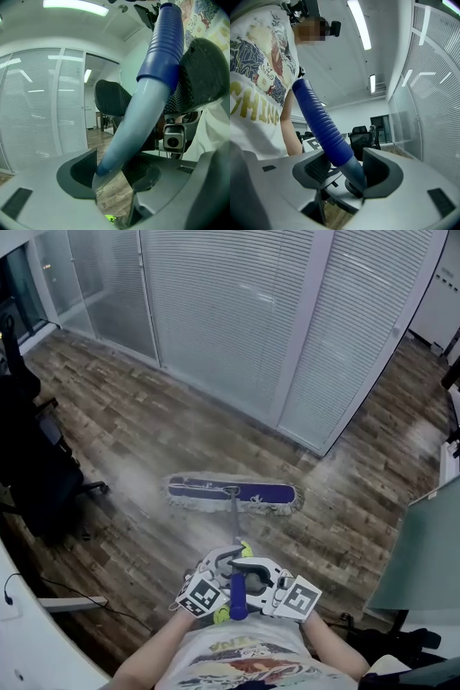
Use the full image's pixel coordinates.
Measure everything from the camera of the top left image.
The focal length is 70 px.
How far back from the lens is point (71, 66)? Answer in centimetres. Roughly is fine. Point (71, 66) sits about 94 centimetres away.
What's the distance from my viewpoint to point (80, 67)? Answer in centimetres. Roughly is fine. Around 103 centimetres.
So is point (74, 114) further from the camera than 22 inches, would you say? yep
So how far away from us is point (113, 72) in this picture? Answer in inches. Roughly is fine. Looks like 103 inches.
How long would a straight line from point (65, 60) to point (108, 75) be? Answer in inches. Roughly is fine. Looks like 92 inches.
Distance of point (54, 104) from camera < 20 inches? nope
